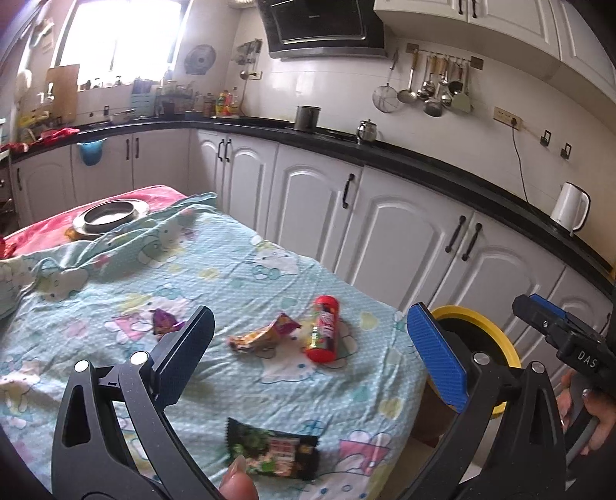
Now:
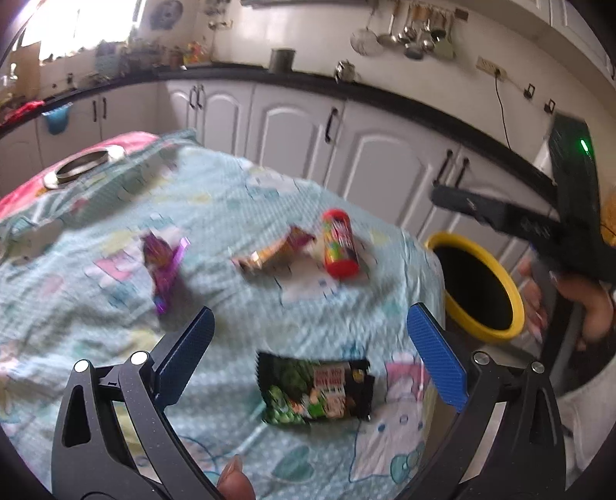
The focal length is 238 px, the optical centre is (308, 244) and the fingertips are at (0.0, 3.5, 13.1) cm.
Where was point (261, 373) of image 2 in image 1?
[229, 434]
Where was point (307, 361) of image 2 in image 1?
[266, 431]
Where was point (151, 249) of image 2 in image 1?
[158, 322]
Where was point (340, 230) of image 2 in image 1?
[325, 319]
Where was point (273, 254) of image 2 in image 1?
[259, 337]
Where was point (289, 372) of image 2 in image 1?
[251, 436]
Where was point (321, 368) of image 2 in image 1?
[275, 438]
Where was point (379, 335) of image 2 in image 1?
[341, 416]
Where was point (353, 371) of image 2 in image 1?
[302, 445]
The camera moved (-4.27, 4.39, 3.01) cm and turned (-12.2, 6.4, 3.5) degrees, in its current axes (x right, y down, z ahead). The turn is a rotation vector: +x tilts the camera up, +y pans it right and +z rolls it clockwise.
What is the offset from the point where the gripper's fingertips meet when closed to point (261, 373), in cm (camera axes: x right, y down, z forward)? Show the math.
Same point in image 1: (229, 434)
Lens distortion: too large to triangulate
Depth by eye ≈ 13.0 cm
Right of the camera ≈ -2.9 cm
Down from the camera ≈ 8.0 cm
From the fingertips = (right, down, depth) − fingertips = (-2.9, 8.0, 13.0) − (0.0, 3.5, 13.1) = (-2.9, 4.5, -0.1) cm
Between the fingers? no
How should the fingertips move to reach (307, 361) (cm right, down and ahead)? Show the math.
Same point in image 1: (266, 431)
Lens distortion: too large to triangulate
Depth by eye ≈ 13.6 cm
Right of the camera ≈ 0.0 cm
Down from the camera ≈ 7.3 cm
From the fingertips = (right, down, depth) − fingertips = (0.0, 7.3, 13.6) − (0.0, 3.5, 13.1) = (0.0, 3.8, 0.5) cm
Between the fingers? no
